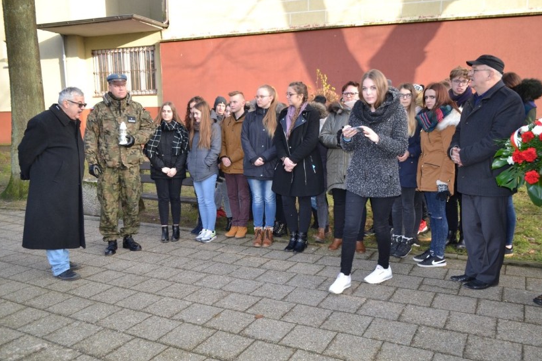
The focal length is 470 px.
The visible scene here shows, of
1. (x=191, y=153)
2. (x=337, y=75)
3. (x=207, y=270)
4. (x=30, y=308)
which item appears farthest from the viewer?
(x=337, y=75)

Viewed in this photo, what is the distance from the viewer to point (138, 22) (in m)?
14.4

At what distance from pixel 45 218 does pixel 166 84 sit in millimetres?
11216

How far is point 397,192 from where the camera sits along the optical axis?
4480 mm

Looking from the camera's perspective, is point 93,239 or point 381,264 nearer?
point 381,264

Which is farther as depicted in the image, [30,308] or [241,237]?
[241,237]

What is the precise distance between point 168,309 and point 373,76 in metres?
2.81

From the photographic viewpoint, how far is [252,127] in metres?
6.25

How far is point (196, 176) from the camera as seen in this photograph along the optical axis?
6.46m

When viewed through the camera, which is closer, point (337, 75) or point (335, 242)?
point (335, 242)

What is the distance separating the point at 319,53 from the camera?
1321 centimetres

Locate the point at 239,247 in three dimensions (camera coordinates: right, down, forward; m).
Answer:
(-0.41, 0.88, 6.15)

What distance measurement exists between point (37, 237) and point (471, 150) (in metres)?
4.44

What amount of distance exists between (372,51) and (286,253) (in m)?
8.46

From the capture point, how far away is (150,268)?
540cm

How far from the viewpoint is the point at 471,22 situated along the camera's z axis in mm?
11510

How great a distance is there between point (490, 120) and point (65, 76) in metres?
16.0

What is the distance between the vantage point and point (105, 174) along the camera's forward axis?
5871 mm

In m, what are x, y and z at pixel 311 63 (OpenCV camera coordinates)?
(1.17, -3.33, 13.35)

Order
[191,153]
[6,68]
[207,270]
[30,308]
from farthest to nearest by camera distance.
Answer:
[6,68]
[191,153]
[207,270]
[30,308]

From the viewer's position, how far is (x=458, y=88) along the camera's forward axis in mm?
5400

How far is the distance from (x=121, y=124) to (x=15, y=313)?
98.6 inches

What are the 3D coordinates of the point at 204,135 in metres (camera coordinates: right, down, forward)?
(-0.90, -0.61, 6.39)
